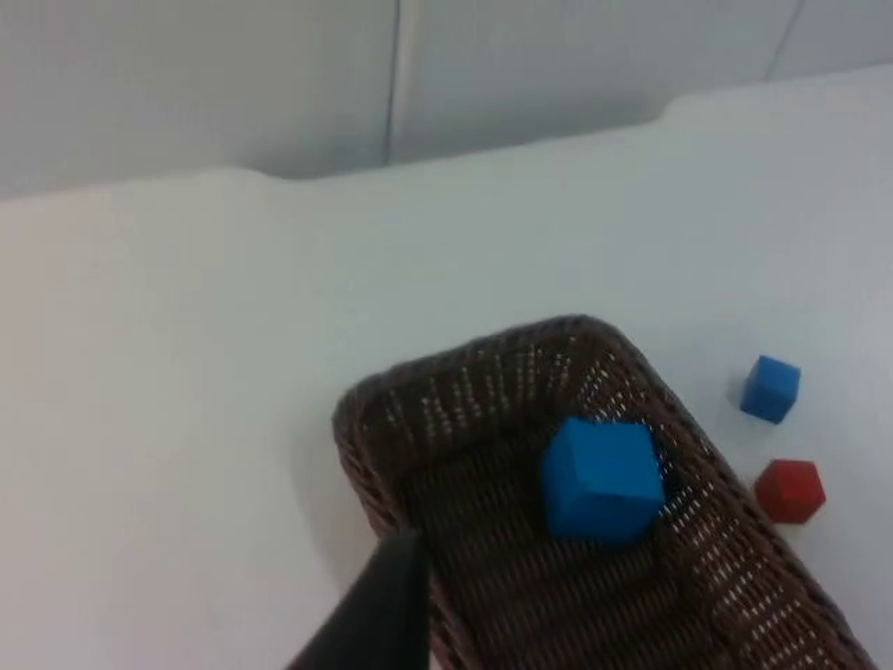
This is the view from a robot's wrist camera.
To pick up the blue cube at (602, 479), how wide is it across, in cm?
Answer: about 7.4 cm
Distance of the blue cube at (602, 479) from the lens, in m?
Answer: about 0.459 m
